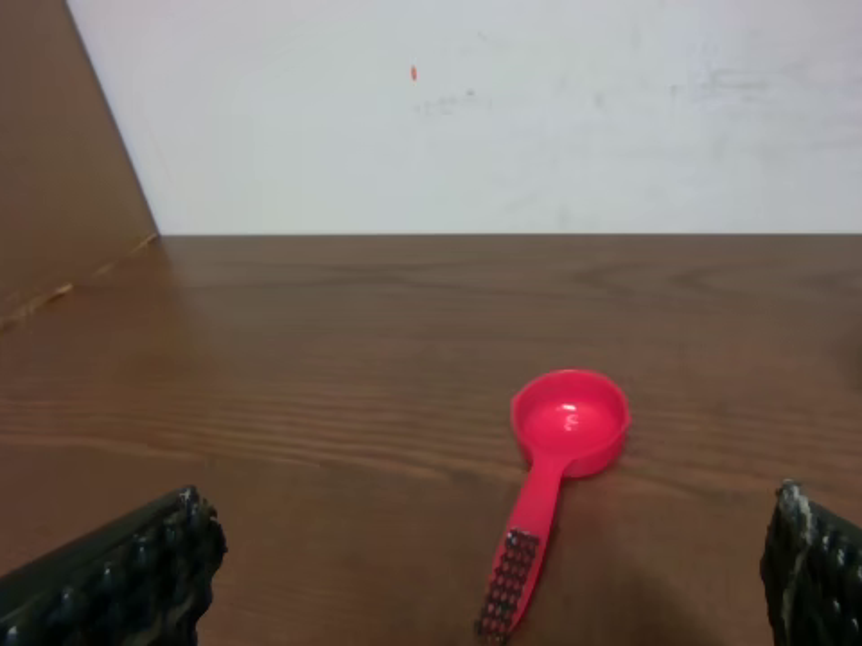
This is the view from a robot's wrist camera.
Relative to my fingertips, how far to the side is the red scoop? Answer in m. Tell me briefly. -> Best guess: 0.044 m to the right.
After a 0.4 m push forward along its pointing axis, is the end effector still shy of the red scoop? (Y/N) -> N
